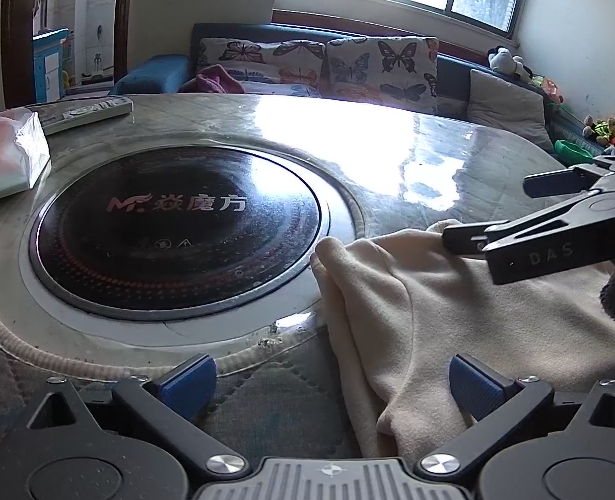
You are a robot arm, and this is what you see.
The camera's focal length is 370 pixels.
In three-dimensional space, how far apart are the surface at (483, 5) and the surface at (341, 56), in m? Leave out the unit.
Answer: 1.84
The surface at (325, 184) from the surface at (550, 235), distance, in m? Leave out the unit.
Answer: 0.22
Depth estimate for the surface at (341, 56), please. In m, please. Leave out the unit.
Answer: 1.68
